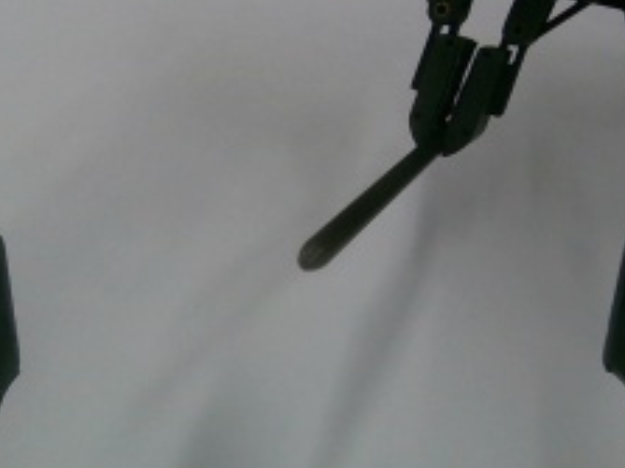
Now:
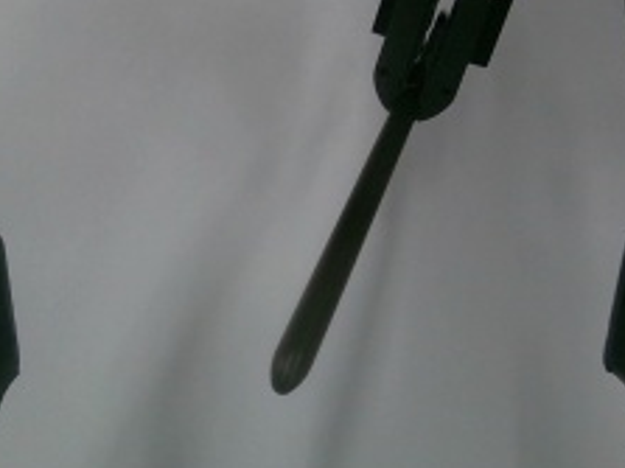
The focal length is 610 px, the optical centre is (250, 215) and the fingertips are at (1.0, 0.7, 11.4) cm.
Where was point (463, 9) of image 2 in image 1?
[479, 66]
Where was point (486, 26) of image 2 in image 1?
[499, 82]
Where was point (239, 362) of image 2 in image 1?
[262, 370]
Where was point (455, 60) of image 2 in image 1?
[474, 106]
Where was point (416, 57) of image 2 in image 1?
[443, 104]
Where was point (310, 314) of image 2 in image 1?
[340, 229]
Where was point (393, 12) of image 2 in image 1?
[425, 70]
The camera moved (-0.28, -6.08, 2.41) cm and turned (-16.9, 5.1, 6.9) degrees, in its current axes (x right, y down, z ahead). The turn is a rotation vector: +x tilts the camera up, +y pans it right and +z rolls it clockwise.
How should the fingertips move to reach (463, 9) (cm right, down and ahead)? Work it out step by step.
Same point in image 1: (479, 66)
Lens distortion: small
Without the rotation = (479, 66) rotated by (16.9, -5.1, -6.9) degrees = (412, -165)
Disparity in y = -165 - 9 = -174 px
Pixels from centre = -165 - 215 = -380 px
Depth = (focal length * move down - pixels from centre * move ahead) / disparity = (610 * (-6.08) - (-380) * 2.41) / (-174) = (-3708.8 - (-915.8)) / (-174) = -2793 / (-174) = 16.1 cm
Right of the camera = (x - centre x) * depth / focal length = (463 - 250) * 16.1 / 610 = 5.6 cm
Down from the camera = (y - centre y) * depth / focal length = (9 - 215) * 16.1 / 610 = -5.4 cm
From the fingertips = (right, down, depth) - fingertips = (5.6, -5.4, 16.1) - (1.0, 0.7, 11.4) = (4.6, -6.1, 4.7) cm
If I closed now, would that point be between the fingertips? no
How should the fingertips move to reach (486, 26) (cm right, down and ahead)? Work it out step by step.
Same point in image 1: (499, 82)
Lens distortion: small
Without the rotation = (499, 82) rotated by (16.9, -5.1, -6.9) degrees = (433, -147)
Disparity in y = -147 - 26 = -173 px
Pixels from centre = -147 - 215 = -362 px
Depth = (focal length * move down - pixels from centre * move ahead) / disparity = (610 * (-6.08) - (-362) * 2.41) / (-173) = (-3708.8 - (-872.42)) / (-173) = -2836.38 / (-173) = 16.4 cm
Right of the camera = (x - centre x) * depth / focal length = (486 - 250) * 16.4 / 610 = 6.3 cm
Down from the camera = (y - centre y) * depth / focal length = (26 - 215) * 16.4 / 610 = -5.1 cm
From the fingertips = (right, down, depth) - fingertips = (6.3, -5.1, 16.4) - (1.0, 0.7, 11.4) = (5.3, -5.8, 5.0) cm
If I closed now, would that point be between the fingertips? no
